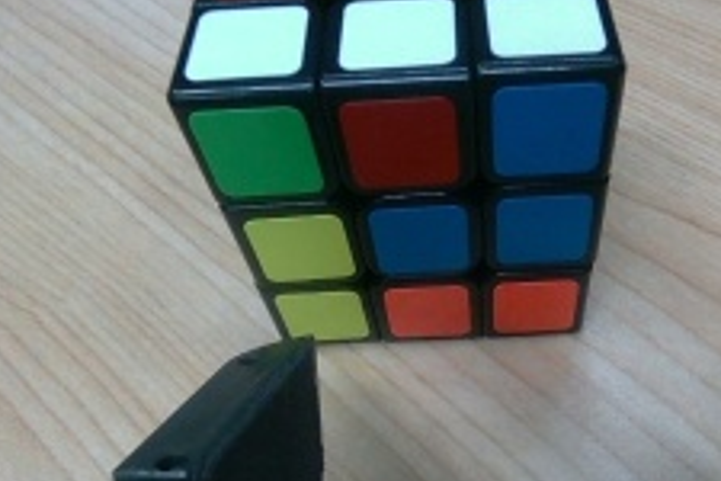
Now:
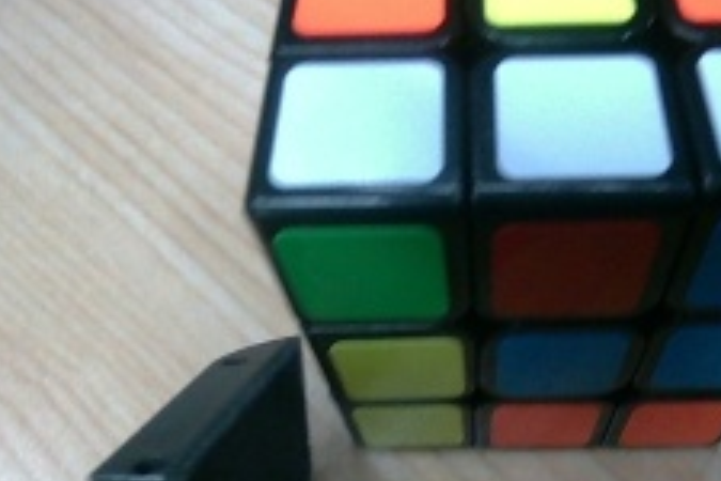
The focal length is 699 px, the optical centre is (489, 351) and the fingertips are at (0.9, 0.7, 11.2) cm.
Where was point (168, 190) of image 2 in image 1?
[139, 165]
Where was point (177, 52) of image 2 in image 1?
[150, 63]
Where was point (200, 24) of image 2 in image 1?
[167, 40]
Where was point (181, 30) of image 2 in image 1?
[152, 46]
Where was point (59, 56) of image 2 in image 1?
[51, 70]
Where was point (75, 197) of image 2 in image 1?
[62, 174]
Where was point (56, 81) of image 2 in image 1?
[48, 89]
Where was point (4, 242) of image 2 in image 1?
[4, 209]
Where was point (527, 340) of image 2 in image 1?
[389, 213]
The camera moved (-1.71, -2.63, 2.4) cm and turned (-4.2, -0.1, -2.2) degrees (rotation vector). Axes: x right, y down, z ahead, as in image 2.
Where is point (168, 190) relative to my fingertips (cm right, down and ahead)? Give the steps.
In image 1: (139, 165)
Lens distortion: small
Corrected for the turn = (139, 165) rotated by (4.2, 0.1, 2.2) degrees = (141, 95)
Disparity in y = 95 − 190 = -95 px
Pixels from centre = 95 − 351 = -256 px
Depth = (focal length × move down − pixels from centre × move ahead) / disparity = (699 × (-2.63) − (-256) × 2.4) / (-95) = (-1838.37 − (-614.4)) / (-95) = -1223.97 / (-95) = 12.9 cm
Right of the camera = (x − centre x) × depth / focal length = (168 − 489) × 12.9 / 699 = -5.9 cm
Down from the camera = (y − centre y) × depth / focal length = (190 − 351) × 12.9 / 699 = -3.0 cm
From the fingertips = (right, down, depth) − fingertips = (-5.9, -3.0, 12.9) − (0.9, 0.7, 11.2) = (-6.8, -3.7, 1.7) cm
Would the fingertips close on that exact spot? no
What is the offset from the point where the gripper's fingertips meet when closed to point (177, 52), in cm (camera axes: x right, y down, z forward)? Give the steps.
In image 1: (150, 63)
Lens distortion: small
Corrected for the turn = (150, 63) rotated by (4.2, 0.1, 2.2) degrees = (152, -12)
Disparity in y = -12 − 52 = -64 px
Pixels from centre = -12 − 351 = -363 px
Depth = (focal length × move down − pixels from centre × move ahead) / disparity = (699 × (-2.63) − (-363) × 2.4) / (-64) = (-1838.37 − (-871.2)) / (-64) = -967.17 / (-64) = 15.1 cm
Right of the camera = (x − centre x) × depth / focal length = (177 − 489) × 15.1 / 699 = -6.7 cm
Down from the camera = (y − centre y) × depth / focal length = (52 − 351) × 15.1 / 699 = -6.5 cm
From the fingertips = (right, down, depth) − fingertips = (-6.7, -6.5, 15.1) − (0.9, 0.7, 11.2) = (-7.6, -7.2, 3.9) cm
Would the fingertips close on that exact spot? no
